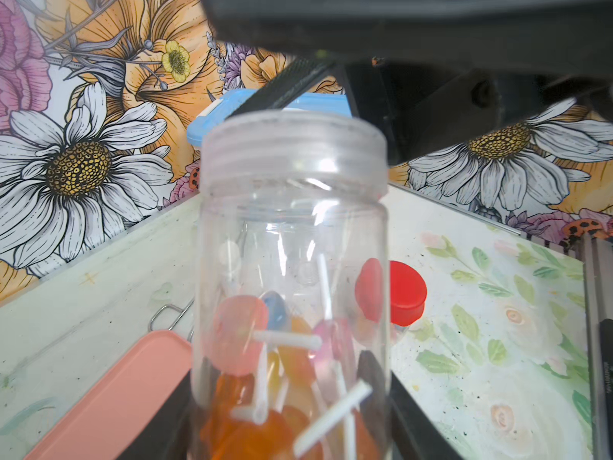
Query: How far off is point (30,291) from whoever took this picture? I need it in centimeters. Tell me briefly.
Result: From where the picture was taken, point (30,291) is about 39.7 cm away.
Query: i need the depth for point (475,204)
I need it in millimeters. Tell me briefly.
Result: The distance between the lens and point (475,204) is 642 mm.
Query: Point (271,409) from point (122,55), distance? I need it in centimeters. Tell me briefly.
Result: The estimated distance from point (122,55) to point (271,409) is 55.9 cm.
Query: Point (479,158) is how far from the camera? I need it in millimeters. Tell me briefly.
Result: The distance from the camera to point (479,158) is 590 mm.
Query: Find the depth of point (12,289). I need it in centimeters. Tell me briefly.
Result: Seen from the camera, point (12,289) lies at a depth of 40.7 cm.
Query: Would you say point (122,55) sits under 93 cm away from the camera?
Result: Yes.
